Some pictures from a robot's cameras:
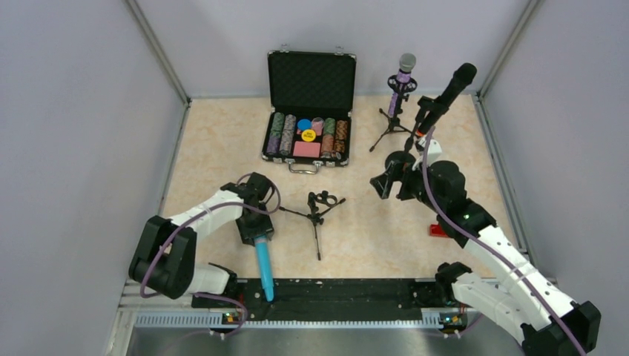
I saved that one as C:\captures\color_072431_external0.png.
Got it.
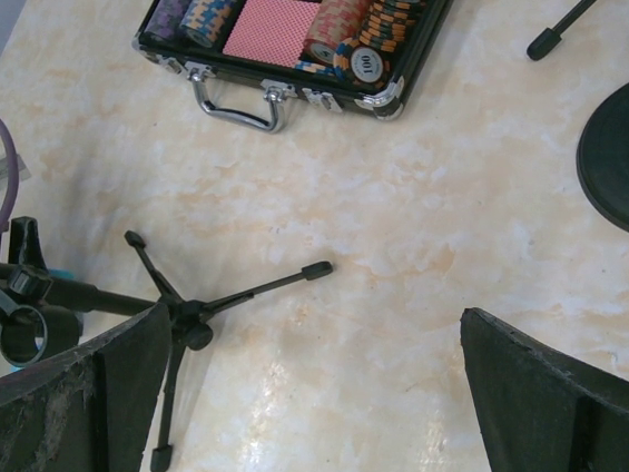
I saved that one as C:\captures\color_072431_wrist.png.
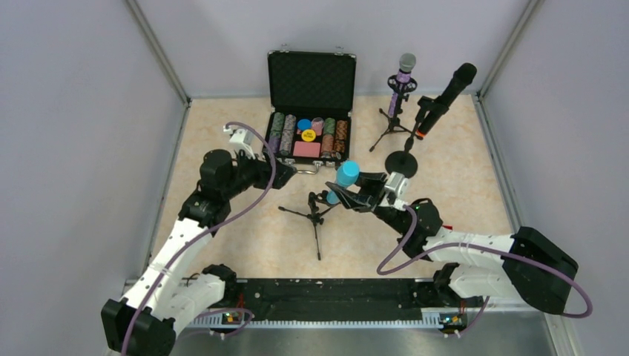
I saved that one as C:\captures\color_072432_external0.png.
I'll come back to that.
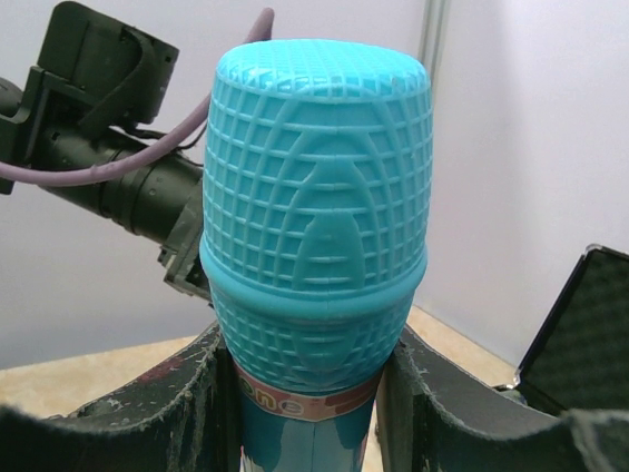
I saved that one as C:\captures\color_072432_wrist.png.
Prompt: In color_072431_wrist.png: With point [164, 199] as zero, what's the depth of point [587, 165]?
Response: -6.6 inches

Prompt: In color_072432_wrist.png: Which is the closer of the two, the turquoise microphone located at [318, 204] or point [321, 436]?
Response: the turquoise microphone located at [318, 204]

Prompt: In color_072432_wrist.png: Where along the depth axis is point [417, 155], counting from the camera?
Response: 3.0 inches

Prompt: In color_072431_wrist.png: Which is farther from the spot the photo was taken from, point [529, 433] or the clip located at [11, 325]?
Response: the clip located at [11, 325]

